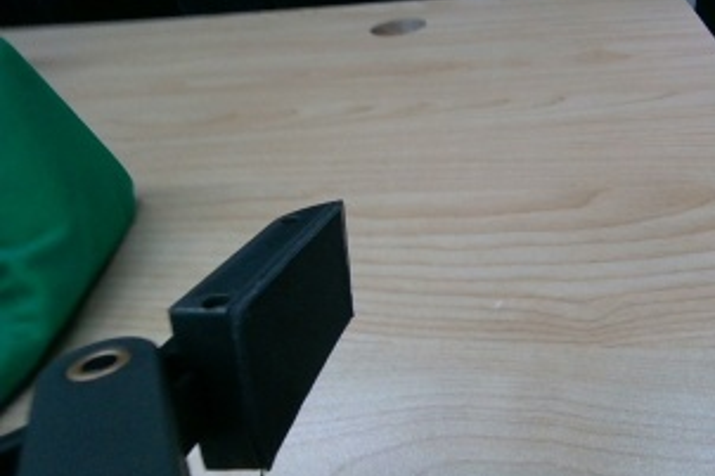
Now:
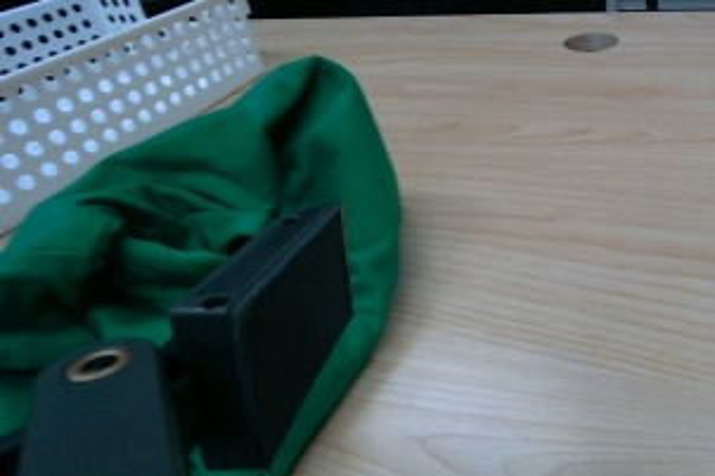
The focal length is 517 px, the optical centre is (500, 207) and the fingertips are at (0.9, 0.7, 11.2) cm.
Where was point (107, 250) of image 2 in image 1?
out of view
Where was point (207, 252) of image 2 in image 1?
out of view
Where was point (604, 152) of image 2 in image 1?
[383, 126]
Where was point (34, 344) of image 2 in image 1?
out of view
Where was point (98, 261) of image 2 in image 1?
out of view
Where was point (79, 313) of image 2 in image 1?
out of view
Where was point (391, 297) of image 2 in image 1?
[83, 300]
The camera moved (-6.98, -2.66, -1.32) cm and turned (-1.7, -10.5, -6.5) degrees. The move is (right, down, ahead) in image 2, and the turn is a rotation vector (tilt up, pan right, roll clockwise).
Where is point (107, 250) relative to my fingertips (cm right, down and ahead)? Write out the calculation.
In image 1: out of view, so can't triangulate
Depth ≈ 16.2 cm
Right of the camera ≈ -12.5 cm
Down from the camera ≈ 1.4 cm
Offset = (right, down, depth) − fingertips = (-12.5, 1.4, 16.2) − (0.9, 0.7, 11.2) = (-13.4, 0.7, 5.0) cm
Between the fingers? no
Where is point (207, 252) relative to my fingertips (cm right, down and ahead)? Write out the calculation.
In image 1: out of view, so can't triangulate
Depth ≈ 19.5 cm
Right of the camera = (x − centre x) × depth ÷ focal length = (207 − 500) × 19.5 ÷ 517 = -11.1 cm
Down from the camera = (y − centre y) × depth ÷ focal length = (252 − 207) × 19.5 ÷ 517 = 1.7 cm
Offset = (right, down, depth) − fingertips = (-11.1, 1.7, 19.5) − (0.9, 0.7, 11.2) = (-12.0, 1.0, 8.3) cm
Between the fingers? no
